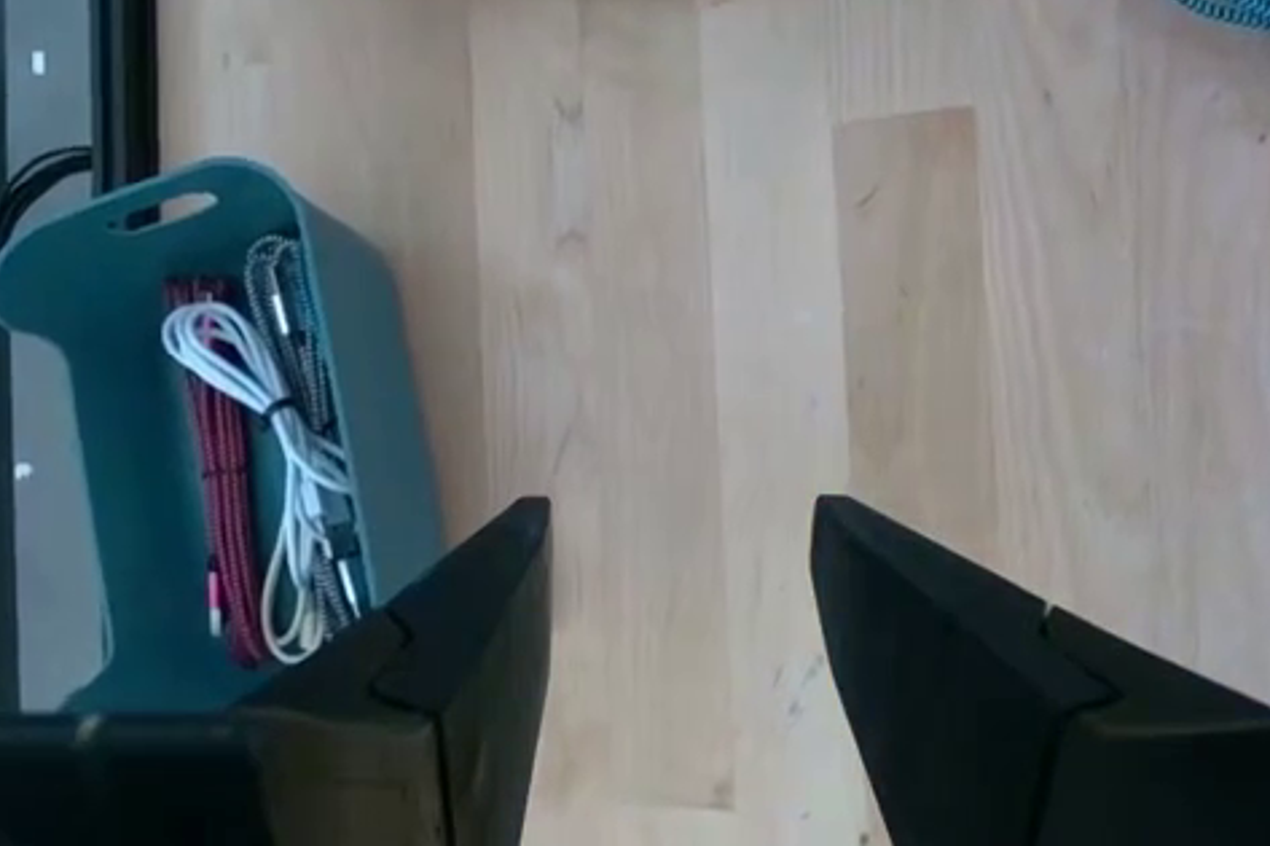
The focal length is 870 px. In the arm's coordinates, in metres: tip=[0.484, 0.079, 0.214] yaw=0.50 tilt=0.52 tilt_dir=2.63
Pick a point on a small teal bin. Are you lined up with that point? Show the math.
Small teal bin: pixel (81, 272)
Going straight down, the gripper lands at: (799, 474)
Error right in the picture: about -0.274 m
Error up in the picture: about 0.080 m
Picture right, in the arm's axes = (cos(yaw), sin(yaw)) = (cos(0.50), sin(0.50)) = (0.878, 0.479)
Picture up, in the arm's axes = (-sin(yaw), cos(yaw)) = (-0.479, 0.878)
Move = error right * picture right + error up * picture up = -0.274 * (0.878, 0.479) + 0.080 * (-0.479, 0.878) = (-0.279, -0.061) m
Target = tip + move = (0.484, 0.079) + (-0.279, -0.061) = (0.205, 0.018) m
Distance to move = sqrt((-0.279)^2 + (-0.061)^2) = 0.286 m
Lined up (within 0.02 m)? 0.286 >= 0.02, so no
